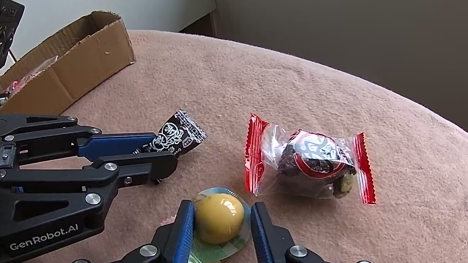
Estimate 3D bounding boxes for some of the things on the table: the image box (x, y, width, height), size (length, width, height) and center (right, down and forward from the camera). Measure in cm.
red clear snack package: [245, 114, 131, 90]; [8.3, 5.0, 2.7]; [4.8, 1.9, 13.5] cm

